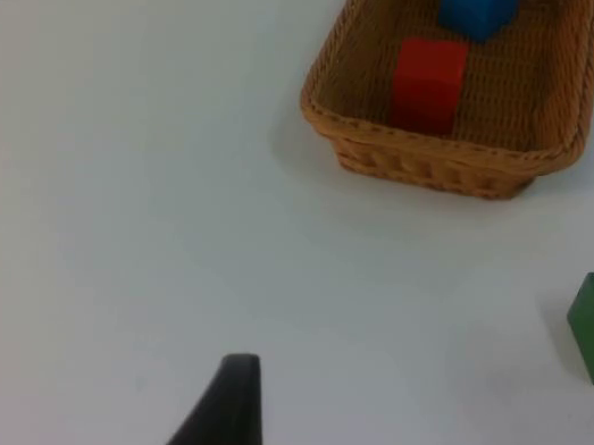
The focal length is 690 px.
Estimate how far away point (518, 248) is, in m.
0.486
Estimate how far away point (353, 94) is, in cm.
56.6
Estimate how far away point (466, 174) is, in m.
0.484
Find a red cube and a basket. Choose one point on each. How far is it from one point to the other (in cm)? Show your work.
Red cube: at (429, 66), depth: about 51.7 cm
Basket: at (528, 91), depth: about 57.4 cm
Gap in the image plane: about 9.3 cm
Depth gap = 57.4 - 51.7 = 5.7 cm
Straight-line distance = sqrt(gap in the image plane^2 + depth gap^2) = sqrt(9.3^2 + 5.7^2) = 10.9 cm
